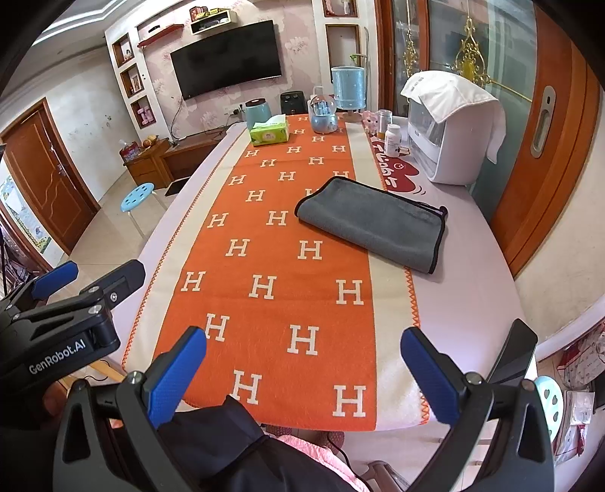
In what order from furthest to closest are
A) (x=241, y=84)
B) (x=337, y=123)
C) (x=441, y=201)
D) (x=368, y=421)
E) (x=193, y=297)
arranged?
(x=241, y=84), (x=337, y=123), (x=441, y=201), (x=193, y=297), (x=368, y=421)

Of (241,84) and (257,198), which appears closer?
(257,198)

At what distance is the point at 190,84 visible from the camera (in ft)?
5.458

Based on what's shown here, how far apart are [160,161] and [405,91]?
8.204ft

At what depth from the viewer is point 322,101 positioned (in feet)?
2.272

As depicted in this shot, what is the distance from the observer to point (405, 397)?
255 millimetres

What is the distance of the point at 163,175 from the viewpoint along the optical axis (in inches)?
84.10

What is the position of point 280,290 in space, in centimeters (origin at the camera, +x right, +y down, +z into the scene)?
(-3.9, 5.0, 38.8)

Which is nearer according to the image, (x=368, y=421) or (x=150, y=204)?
(x=368, y=421)

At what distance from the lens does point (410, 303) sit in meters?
0.344

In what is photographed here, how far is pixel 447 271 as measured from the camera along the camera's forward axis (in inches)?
14.57

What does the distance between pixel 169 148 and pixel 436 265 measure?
2785mm

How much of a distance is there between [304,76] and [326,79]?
9.32 inches

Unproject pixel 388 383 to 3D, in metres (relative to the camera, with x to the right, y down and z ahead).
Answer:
(0.118, 0.170, 0.272)

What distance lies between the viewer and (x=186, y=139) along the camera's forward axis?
84.89 inches

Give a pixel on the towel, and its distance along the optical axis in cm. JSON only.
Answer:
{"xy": [373, 223], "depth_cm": 44.7}

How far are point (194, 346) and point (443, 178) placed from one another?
636 mm

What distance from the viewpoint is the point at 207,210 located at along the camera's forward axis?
55.6 cm
